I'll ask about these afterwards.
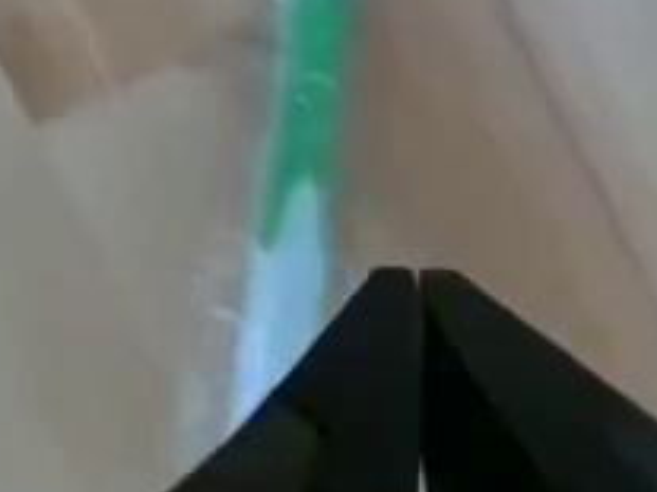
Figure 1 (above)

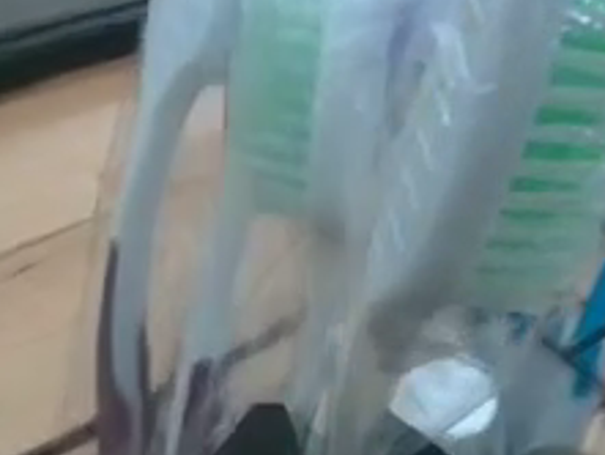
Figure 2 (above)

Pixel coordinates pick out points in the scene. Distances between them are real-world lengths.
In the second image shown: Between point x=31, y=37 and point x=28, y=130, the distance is 2.1 inches.
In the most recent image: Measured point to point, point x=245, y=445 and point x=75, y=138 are 11.9 inches apart.
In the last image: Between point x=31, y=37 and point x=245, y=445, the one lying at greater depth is point x=31, y=37.
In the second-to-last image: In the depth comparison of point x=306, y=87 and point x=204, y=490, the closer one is point x=204, y=490.
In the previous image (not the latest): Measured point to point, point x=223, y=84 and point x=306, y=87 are 0.5 inches apart.
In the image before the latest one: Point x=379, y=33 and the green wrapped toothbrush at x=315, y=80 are 0.5 inches apart.
